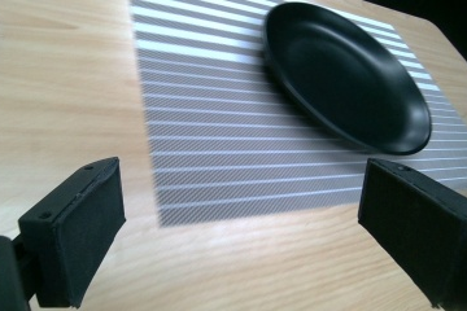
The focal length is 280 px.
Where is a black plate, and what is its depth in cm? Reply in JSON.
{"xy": [348, 74], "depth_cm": 32.8}
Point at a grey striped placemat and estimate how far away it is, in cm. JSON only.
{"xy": [214, 141], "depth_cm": 21.6}
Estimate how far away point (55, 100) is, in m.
0.18
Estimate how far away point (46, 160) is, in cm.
16.3
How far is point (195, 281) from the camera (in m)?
0.16
